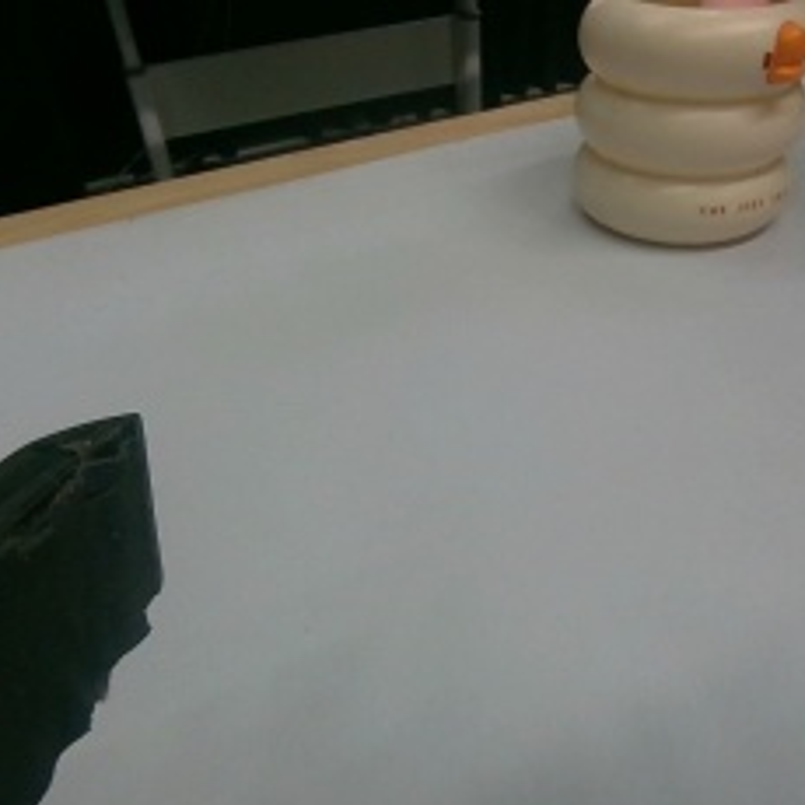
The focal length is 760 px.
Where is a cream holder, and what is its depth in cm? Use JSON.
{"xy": [691, 92], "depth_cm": 30.7}
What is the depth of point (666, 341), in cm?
29.5
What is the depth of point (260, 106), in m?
1.68
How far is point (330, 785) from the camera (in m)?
0.17
